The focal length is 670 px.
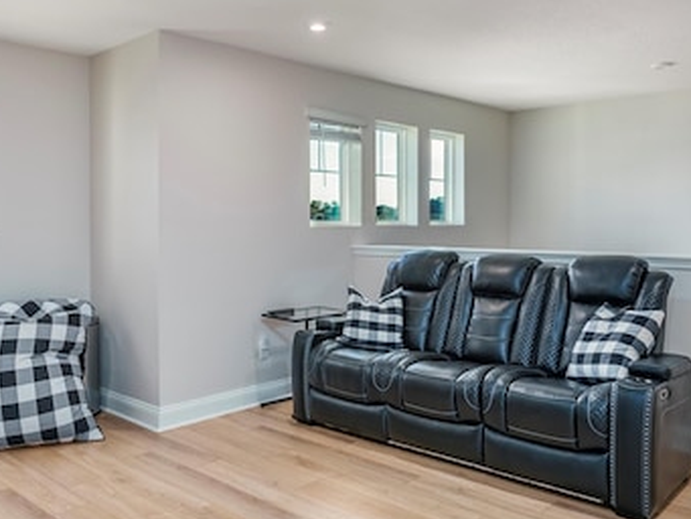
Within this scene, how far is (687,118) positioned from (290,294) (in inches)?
147

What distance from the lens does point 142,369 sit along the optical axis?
14.5 feet

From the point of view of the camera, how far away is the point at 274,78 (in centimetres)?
482

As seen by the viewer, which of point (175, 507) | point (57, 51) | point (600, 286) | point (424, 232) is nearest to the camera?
point (175, 507)

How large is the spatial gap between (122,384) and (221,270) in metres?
1.02

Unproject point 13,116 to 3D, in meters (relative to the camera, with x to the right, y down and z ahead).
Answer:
(-2.16, -0.93, 4.46)

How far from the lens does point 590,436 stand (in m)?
3.03

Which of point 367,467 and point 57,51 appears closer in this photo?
point 367,467

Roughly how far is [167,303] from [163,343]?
0.26 meters

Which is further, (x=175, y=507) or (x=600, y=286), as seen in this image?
(x=600, y=286)

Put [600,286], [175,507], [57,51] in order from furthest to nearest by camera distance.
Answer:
[57,51], [600,286], [175,507]

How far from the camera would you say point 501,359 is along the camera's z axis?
154 inches

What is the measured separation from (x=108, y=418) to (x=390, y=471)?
6.87 ft

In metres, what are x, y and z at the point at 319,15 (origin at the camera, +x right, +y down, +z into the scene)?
(-0.15, -1.39, 3.81)

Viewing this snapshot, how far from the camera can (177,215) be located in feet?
14.1

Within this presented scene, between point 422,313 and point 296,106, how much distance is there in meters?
1.82

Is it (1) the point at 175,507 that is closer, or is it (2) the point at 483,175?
(1) the point at 175,507

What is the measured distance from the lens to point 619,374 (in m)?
3.19

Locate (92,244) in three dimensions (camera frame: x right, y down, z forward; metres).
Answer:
(-1.80, -0.11, 4.87)

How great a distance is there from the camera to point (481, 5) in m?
3.59

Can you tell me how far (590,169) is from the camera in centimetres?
636

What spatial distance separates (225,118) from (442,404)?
2380 mm

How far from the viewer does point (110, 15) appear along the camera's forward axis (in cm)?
385
